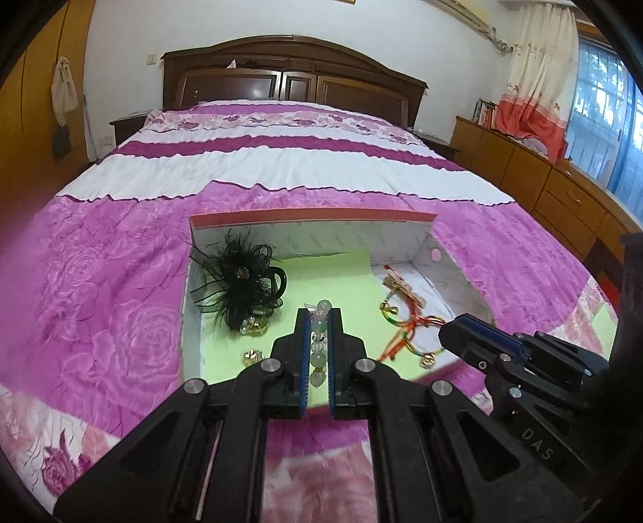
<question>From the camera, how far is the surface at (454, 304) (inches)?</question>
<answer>10 inches.</answer>
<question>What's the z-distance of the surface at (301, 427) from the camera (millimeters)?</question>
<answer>155 millimeters.</answer>
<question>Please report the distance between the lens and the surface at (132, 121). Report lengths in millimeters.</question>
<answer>1092 millimeters.</answer>
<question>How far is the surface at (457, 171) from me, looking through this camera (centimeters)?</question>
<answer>86 centimeters.</answer>
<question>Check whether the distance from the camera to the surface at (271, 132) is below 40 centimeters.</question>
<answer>No.</answer>
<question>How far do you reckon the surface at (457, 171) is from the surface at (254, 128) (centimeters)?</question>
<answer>84 centimeters.</answer>
